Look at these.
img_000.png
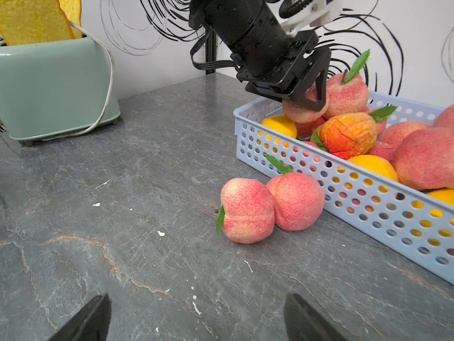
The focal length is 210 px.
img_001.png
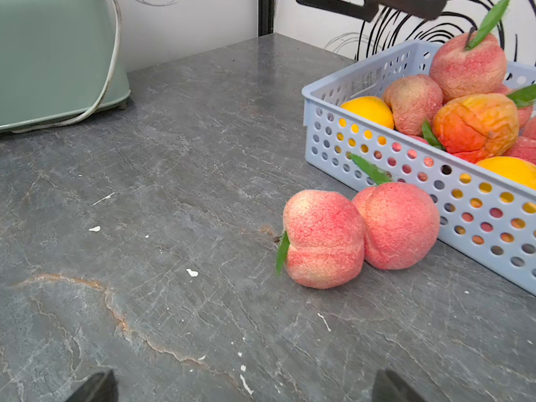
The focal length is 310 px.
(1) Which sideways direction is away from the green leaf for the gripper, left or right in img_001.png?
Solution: left
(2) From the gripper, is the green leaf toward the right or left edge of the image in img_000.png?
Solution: right
